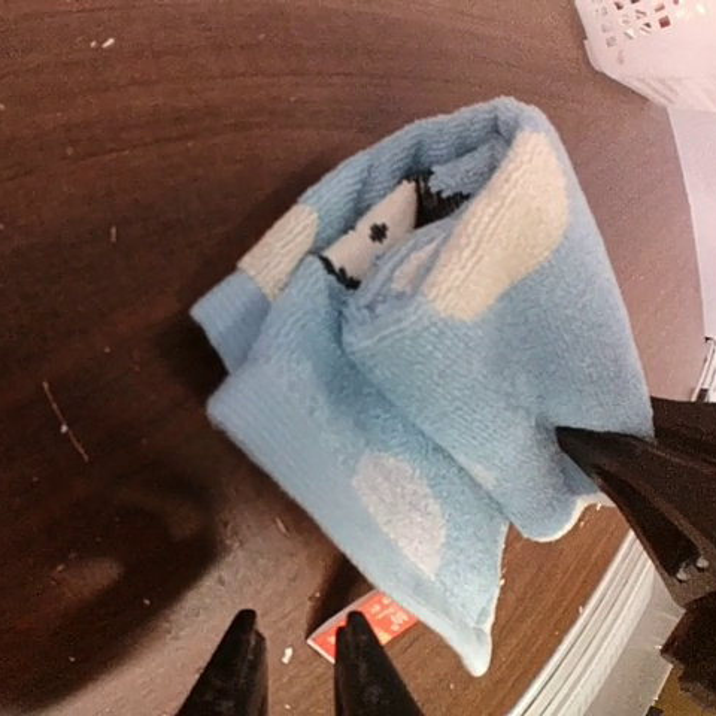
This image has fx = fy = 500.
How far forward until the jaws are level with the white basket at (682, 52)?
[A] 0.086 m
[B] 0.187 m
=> B
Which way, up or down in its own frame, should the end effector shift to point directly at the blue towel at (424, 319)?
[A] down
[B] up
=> B
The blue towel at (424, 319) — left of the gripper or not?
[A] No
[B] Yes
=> A
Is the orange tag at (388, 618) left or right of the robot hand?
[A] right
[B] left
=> A
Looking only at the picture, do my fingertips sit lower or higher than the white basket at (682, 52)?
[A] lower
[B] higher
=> A
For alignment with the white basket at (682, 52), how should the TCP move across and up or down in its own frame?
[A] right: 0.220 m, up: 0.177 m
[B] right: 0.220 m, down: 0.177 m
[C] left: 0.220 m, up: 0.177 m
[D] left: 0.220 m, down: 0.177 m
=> A
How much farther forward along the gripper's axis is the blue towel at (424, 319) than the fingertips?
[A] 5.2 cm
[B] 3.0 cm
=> B
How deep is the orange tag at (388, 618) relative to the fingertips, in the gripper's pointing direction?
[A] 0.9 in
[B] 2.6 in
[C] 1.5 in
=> C
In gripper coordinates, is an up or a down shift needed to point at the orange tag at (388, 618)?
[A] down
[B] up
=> A
